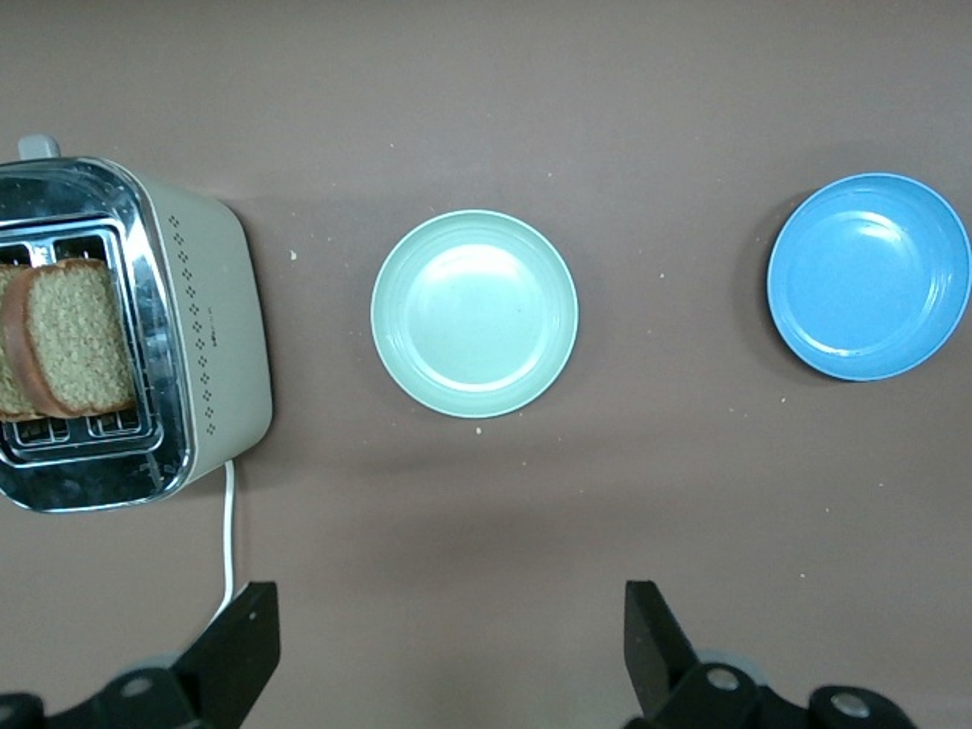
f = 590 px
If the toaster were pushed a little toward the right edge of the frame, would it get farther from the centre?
No
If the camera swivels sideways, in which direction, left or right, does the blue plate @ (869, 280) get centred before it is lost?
Right
